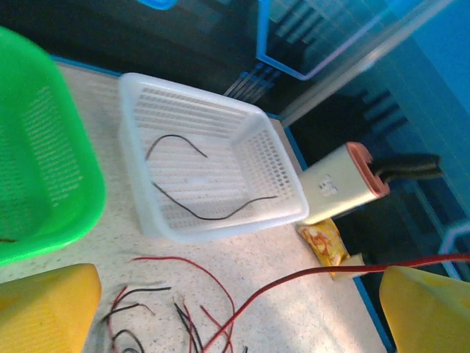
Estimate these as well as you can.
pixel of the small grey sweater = not visible
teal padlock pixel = not in the image
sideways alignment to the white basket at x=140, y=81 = left by 14.9 centimetres
